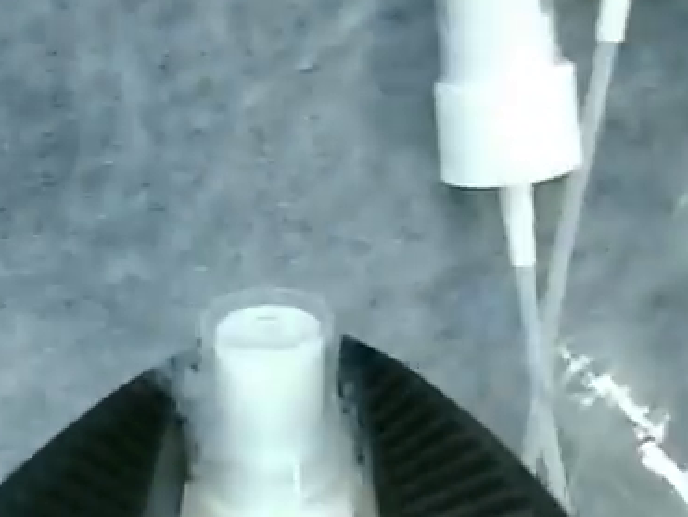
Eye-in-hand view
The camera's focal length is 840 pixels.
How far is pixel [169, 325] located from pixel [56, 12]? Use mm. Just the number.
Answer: 61
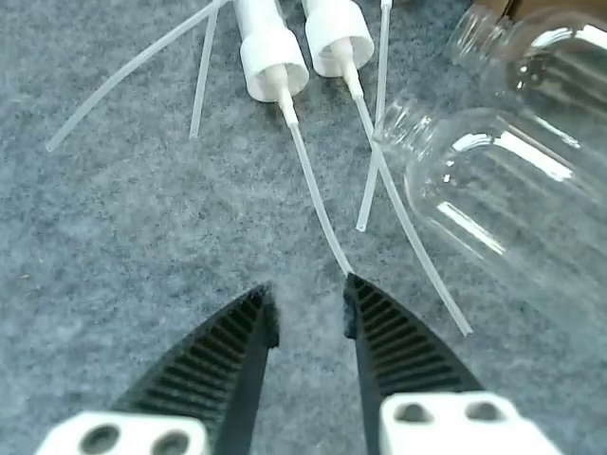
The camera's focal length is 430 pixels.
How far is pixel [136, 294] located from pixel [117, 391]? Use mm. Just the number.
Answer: 33
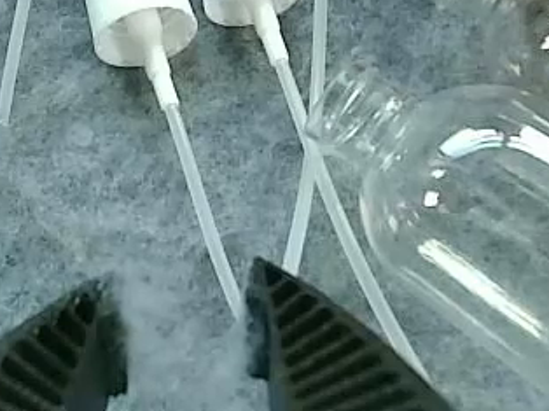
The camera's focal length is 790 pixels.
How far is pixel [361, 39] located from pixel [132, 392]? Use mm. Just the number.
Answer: 90
